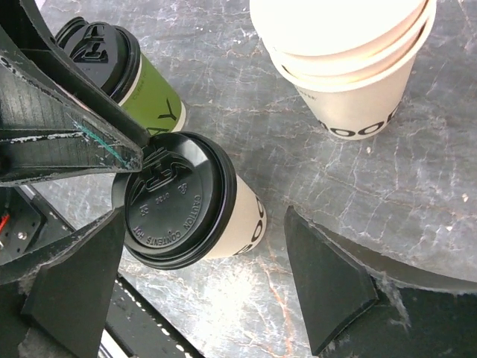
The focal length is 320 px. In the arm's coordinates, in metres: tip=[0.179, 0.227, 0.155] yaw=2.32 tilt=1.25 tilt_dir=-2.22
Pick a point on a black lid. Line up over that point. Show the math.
Black lid: pixel (179, 195)
Spot straight below the gripper: (287, 248)
Gap right in the image: about -0.033 m
Gap up in the image: about 0.022 m
Image right, in the arm's axes = (cos(yaw), sin(yaw)) = (cos(2.32), sin(2.32)) = (-0.681, 0.732)
Image up, in the arm's axes = (-sin(yaw), cos(yaw)) = (-0.732, -0.681)
Move = gap right * image right + gap up * image up = -0.033 * (-0.681, 0.732) + 0.022 * (-0.732, -0.681) = (0.006, -0.039) m
Goal = tip + move = (0.179, 0.227) + (0.006, -0.039) = (0.185, 0.188) m
Length of the move = sqrt(0.006^2 + (-0.039)^2) = 0.039 m
Lined up already (within 0.02 m)? 0.039 >= 0.02, so no
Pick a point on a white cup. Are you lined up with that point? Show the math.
White cup: pixel (352, 107)
Spot straight below the gripper: (287, 248)
Gap right in the image: about 0.069 m
Gap up in the image: about 0.075 m
Image right, in the arm's axes = (cos(yaw), sin(yaw)) = (cos(2.32), sin(2.32)) = (-0.681, 0.732)
Image up, in the arm's axes = (-sin(yaw), cos(yaw)) = (-0.732, -0.681)
Move = gap right * image right + gap up * image up = 0.069 * (-0.681, 0.732) + 0.075 * (-0.732, -0.681) = (-0.102, -0.001) m
Goal = tip + move = (0.179, 0.227) + (-0.102, -0.001) = (0.077, 0.226) m
Length of the move = sqrt((-0.102)^2 + (-0.001)^2) = 0.102 m
Lined up (within 0.02 m)? 0.102 >= 0.02, so no
